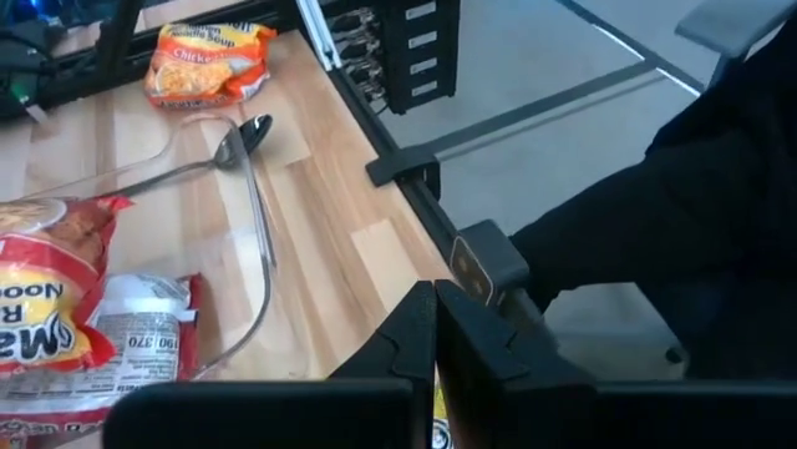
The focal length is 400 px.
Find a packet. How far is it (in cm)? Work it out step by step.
Location: (208, 69)
Opposite edges: (149, 66), (265, 64)
Apparent span = sqrt((265 - 149)^2 + (66 - 64)^2) = 116 px
Real span ≈ 11.9 cm
Depth = focal length * real span / apparent span = 400 * 11.9 / 116 = 41.0 cm
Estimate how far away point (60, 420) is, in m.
0.214
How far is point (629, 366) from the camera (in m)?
0.953
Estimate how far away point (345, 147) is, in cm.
38.1
